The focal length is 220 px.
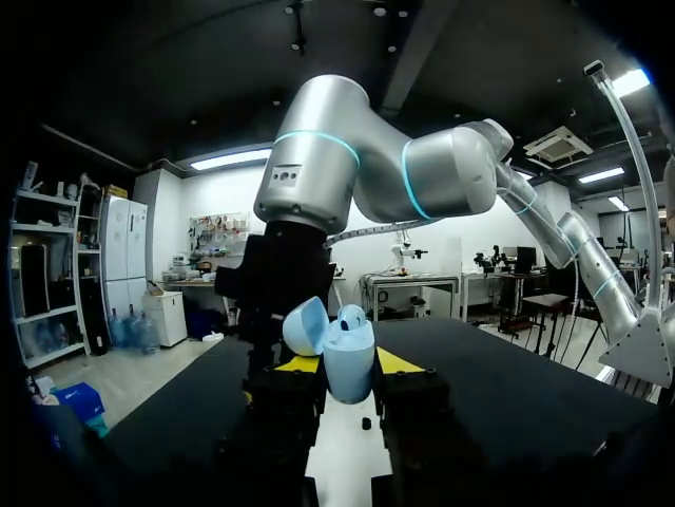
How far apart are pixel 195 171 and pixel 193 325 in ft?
8.44

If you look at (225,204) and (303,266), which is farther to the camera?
(225,204)

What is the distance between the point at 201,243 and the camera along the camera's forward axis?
2902 mm

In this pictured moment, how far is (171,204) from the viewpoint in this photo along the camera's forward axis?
2688mm

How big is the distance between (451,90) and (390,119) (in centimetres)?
103.2

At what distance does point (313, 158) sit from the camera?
0.575ft

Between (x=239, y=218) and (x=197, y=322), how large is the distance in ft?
5.29

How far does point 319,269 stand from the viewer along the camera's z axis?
197mm

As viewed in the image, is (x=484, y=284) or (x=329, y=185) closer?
(x=329, y=185)

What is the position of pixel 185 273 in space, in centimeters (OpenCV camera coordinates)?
(-238.6, 10.1, 251.0)

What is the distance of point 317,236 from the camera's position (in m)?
0.20

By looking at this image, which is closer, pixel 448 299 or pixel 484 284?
pixel 448 299

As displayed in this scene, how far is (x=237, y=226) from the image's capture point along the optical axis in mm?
2945

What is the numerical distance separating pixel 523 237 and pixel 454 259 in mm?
2008

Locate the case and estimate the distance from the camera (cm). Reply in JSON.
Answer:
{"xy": [346, 361], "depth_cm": 8.8}

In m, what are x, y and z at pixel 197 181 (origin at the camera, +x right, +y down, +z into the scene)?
(-2.675, -1.461, 2.950)

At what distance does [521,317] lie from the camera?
244.9 cm

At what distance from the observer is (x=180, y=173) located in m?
2.78
